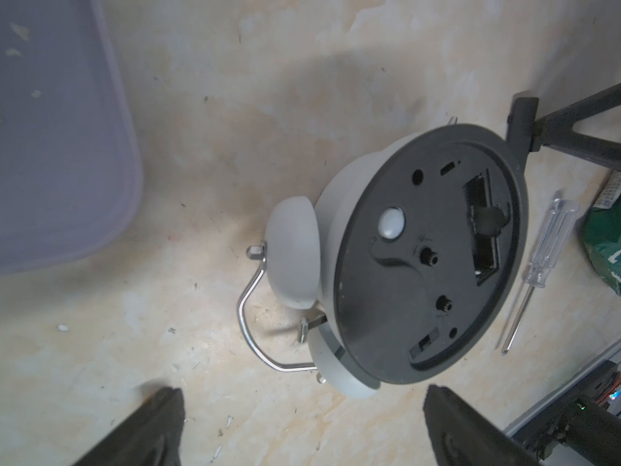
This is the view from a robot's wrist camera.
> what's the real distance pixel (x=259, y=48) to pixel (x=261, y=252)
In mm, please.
86
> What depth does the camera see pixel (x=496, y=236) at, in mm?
134
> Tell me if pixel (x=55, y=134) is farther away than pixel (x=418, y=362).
no
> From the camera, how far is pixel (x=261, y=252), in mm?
123
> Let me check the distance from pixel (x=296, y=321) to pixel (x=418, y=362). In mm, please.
69
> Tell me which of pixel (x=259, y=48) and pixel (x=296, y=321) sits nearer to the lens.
pixel (x=259, y=48)
